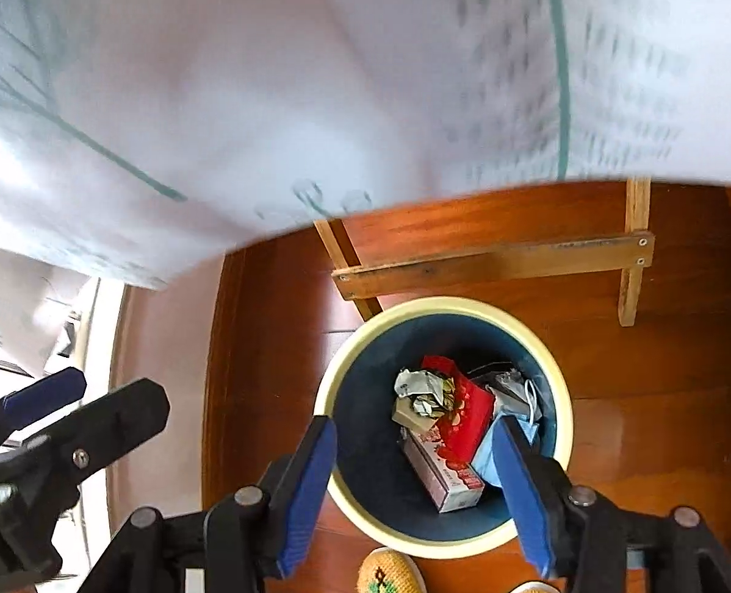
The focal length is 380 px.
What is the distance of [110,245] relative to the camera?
0.448 feet

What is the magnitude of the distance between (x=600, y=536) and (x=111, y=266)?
216 millimetres

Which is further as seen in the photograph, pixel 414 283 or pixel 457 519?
pixel 414 283

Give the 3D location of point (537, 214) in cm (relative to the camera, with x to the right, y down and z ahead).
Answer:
(28.8, -14.5, 57.9)

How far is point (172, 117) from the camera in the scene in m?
0.07

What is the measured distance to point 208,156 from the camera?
0.295 feet

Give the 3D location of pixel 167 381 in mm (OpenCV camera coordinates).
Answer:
(-369, 147, 605)

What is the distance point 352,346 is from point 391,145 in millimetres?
277

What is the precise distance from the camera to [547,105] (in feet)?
0.22

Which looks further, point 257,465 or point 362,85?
point 257,465

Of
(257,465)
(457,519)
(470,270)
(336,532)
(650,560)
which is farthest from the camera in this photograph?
(257,465)

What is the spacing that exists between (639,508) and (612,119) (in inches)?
21.84

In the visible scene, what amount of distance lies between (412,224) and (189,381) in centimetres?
51.6

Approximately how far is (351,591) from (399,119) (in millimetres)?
711

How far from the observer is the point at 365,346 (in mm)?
359

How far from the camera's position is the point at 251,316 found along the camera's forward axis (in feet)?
2.50

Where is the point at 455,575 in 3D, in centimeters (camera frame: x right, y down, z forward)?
(12.8, 43.6, 45.2)

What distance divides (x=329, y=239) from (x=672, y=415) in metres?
0.54

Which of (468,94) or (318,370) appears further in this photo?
(318,370)

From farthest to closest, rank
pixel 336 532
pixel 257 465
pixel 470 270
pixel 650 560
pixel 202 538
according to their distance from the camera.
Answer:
1. pixel 257 465
2. pixel 336 532
3. pixel 470 270
4. pixel 202 538
5. pixel 650 560

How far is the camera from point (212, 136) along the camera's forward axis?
0.08 m

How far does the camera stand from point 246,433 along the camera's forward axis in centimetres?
68.6

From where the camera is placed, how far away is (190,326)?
26.20 inches
